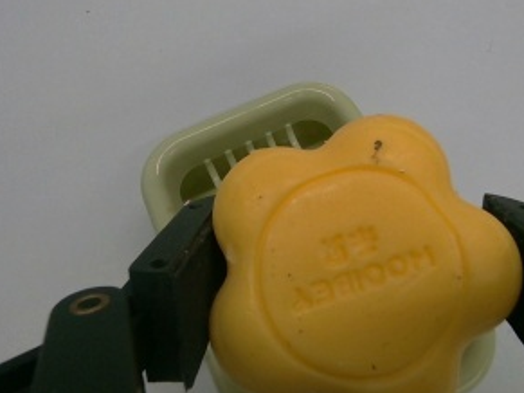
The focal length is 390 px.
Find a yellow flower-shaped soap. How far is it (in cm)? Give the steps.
Location: (373, 280)
Edges: (229, 265), (519, 265)
Size in pixels = 519 - 229 = 290 px
Real size ≈ 5.3 cm
Depth = focal length × real size / size in pixels = 390 × 5.3 / 290 = 7.1 cm
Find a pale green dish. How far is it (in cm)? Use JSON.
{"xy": [298, 114], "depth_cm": 15.4}
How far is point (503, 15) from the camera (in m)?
0.208
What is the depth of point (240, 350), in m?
0.065
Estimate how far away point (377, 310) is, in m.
0.065
